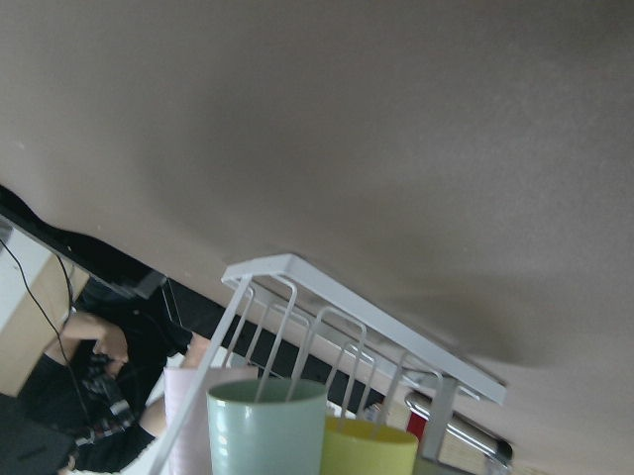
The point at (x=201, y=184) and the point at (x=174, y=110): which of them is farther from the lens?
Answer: The point at (x=201, y=184).
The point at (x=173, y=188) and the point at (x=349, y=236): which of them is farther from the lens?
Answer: The point at (x=173, y=188).
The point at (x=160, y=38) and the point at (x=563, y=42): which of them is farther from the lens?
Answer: The point at (x=160, y=38).
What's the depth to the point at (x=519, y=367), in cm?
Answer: About 28.0 cm.
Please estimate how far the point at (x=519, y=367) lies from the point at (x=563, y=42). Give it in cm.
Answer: About 23.8 cm.
